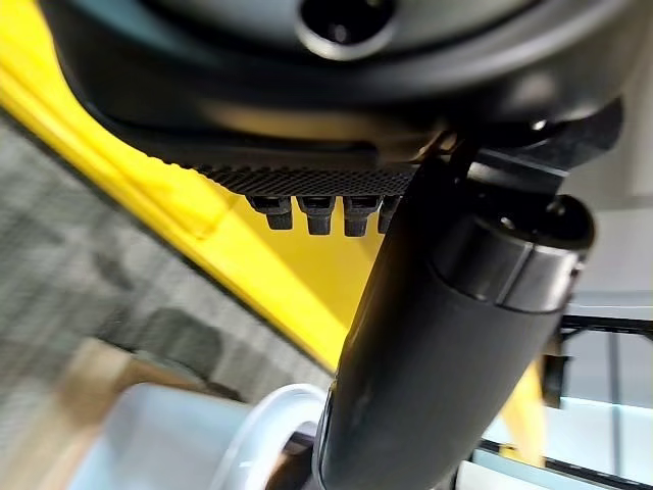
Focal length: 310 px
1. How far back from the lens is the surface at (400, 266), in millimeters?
It's 75 millimeters away.
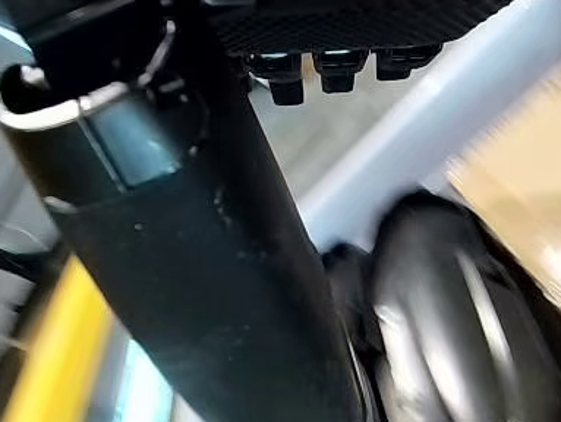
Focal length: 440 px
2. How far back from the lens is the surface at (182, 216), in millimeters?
It's 61 millimeters away.
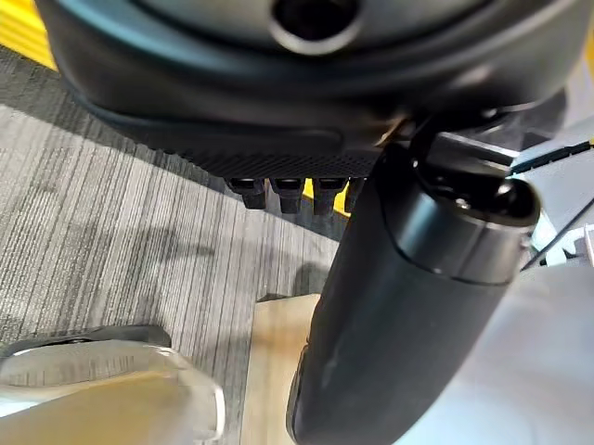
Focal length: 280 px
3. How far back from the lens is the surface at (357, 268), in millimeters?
It's 77 millimeters away.
